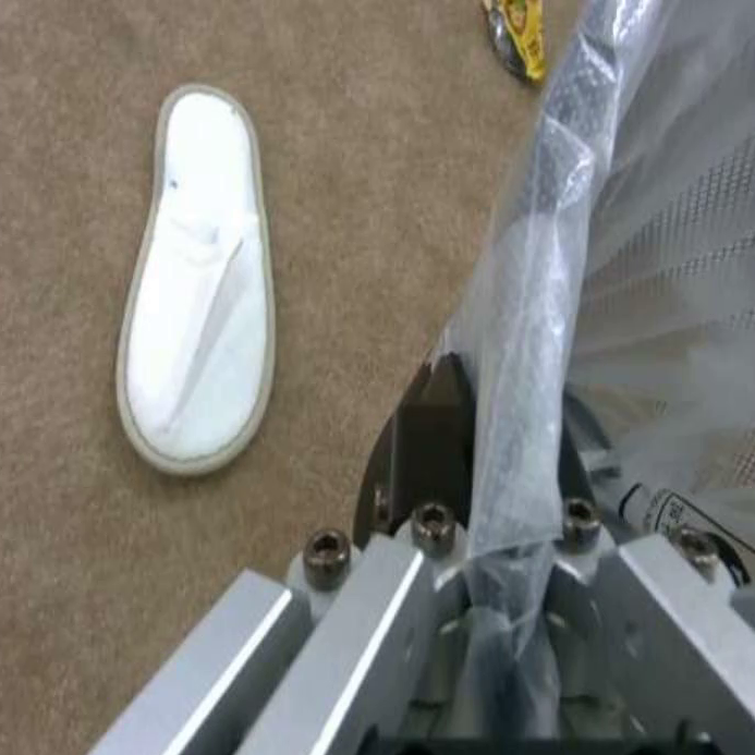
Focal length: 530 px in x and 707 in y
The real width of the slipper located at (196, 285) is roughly 4 inches.
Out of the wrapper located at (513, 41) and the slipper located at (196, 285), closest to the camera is the slipper.
